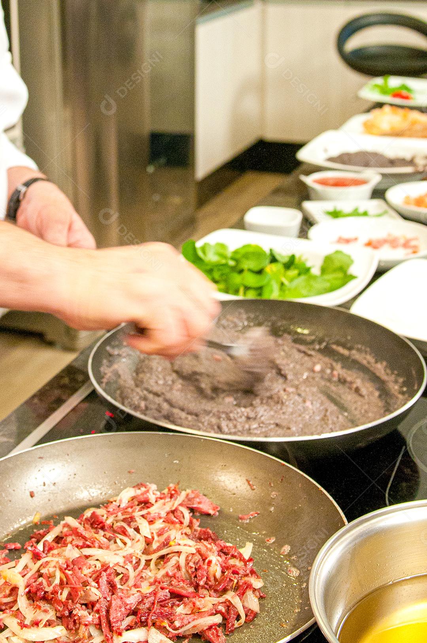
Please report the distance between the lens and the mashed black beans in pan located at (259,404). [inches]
I'd say 39.3 in.

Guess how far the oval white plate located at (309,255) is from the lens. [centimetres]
Depth: 129.3 cm.

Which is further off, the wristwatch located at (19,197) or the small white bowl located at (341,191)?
The small white bowl, by depth.

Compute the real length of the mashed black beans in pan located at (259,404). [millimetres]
It's 281 mm long.

